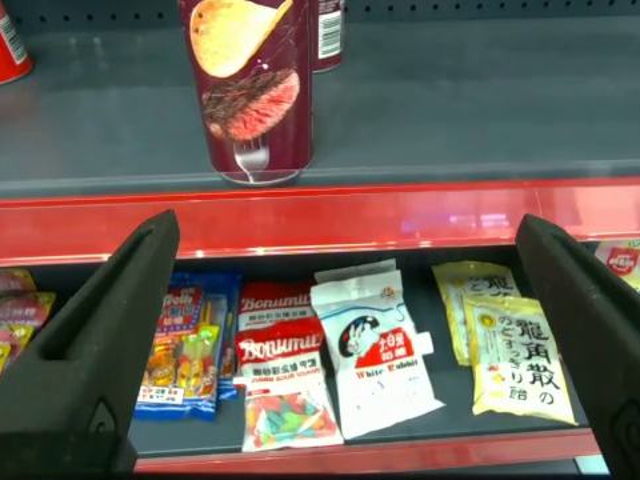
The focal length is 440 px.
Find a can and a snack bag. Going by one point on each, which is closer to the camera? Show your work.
Can: at (246, 35), depth ≈ 20.2 cm
Snack bag: at (359, 304), depth ≈ 65.2 cm
Comparison: 20.2 < 65.2
Answer: can
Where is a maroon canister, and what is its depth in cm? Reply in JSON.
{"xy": [323, 28], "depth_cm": 36.0}
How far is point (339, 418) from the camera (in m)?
0.582
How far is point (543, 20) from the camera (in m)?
0.486
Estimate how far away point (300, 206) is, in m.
0.261
